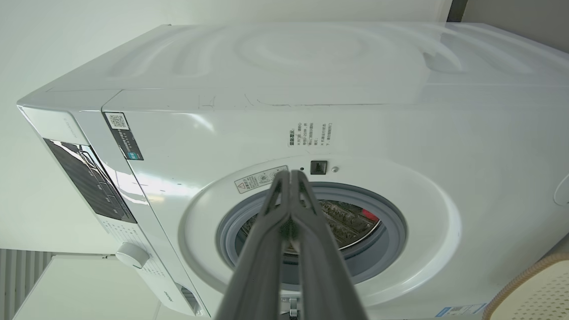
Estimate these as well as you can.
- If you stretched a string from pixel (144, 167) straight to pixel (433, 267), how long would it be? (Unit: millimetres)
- roughly 531mm
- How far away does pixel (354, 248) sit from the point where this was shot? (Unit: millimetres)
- roughly 567mm
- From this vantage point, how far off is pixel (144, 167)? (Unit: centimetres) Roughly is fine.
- roughly 31cm
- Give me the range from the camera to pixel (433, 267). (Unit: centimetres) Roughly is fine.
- roughly 47cm
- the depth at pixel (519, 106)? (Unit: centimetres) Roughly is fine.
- roughly 28cm
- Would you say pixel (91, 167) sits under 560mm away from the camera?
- yes
